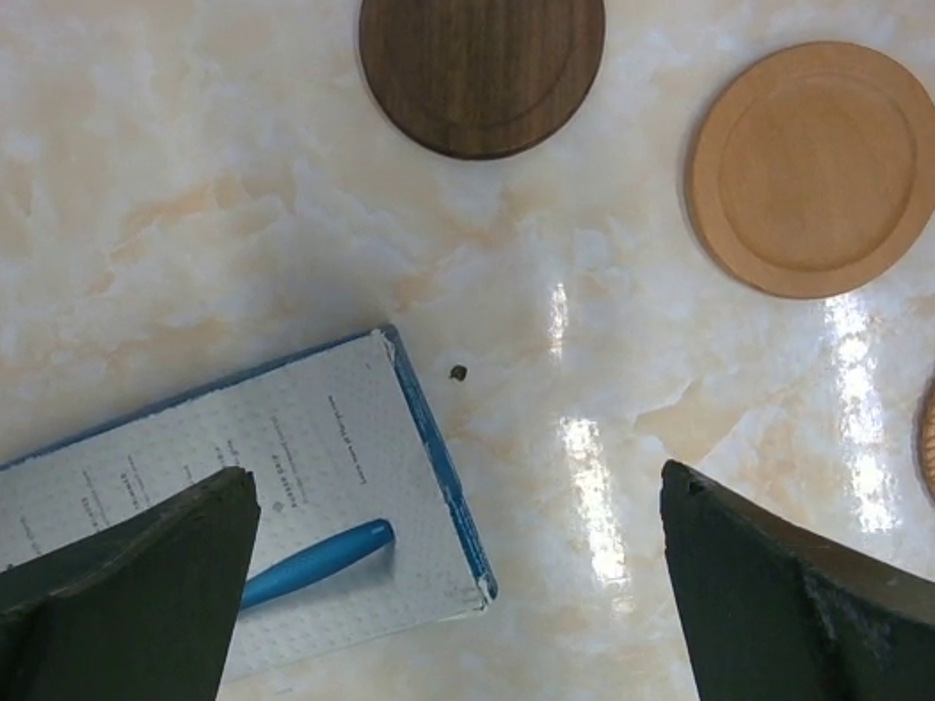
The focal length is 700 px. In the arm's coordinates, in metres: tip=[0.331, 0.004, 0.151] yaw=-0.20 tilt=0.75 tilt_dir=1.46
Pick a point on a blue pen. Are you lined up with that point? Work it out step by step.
Blue pen: pixel (320, 561)
Spot straight below the gripper: (486, 401)
Gap right in the image ≈ -0.062 m
Gap up in the image ≈ -0.057 m
Image right, in the arm's axes = (cos(yaw), sin(yaw)) = (cos(-0.20), sin(-0.20)) = (0.980, -0.199)
Image up, in the arm's axes = (-sin(yaw), cos(yaw)) = (0.199, 0.980)
Move = gap right · image right + gap up · image up = -0.062 · (0.980, -0.199) + (-0.057) · (0.199, 0.980) = (-0.072, -0.044) m
Goal = tip + move = (0.331, 0.004) + (-0.072, -0.044) = (0.259, -0.040) m
Distance to move = √((-0.072)² + (-0.044)²) = 0.084 m
Lined up (within 0.02 m)? 0.084 ≥ 0.02, so no
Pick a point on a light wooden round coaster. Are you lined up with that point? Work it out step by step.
Light wooden round coaster: pixel (818, 157)
Spot straight below the gripper: (486, 401)
Gap right in the image ≈ 0.122 m
Gap up in the image ≈ 0.090 m
Image right, in the arm's axes = (cos(yaw), sin(yaw)) = (cos(-0.20), sin(-0.20)) = (0.980, -0.199)
Image up, in the arm's axes = (-sin(yaw), cos(yaw)) = (0.199, 0.980)
Move = gap right · image right + gap up · image up = 0.122 · (0.980, -0.199) + 0.090 · (0.199, 0.980) = (0.137, 0.064) m
Goal = tip + move = (0.331, 0.004) + (0.137, 0.064) = (0.468, 0.068) m
Distance to move = √(0.137² + 0.064²) = 0.151 m
Lined up (within 0.02 m)? 0.151 ≥ 0.02, so no
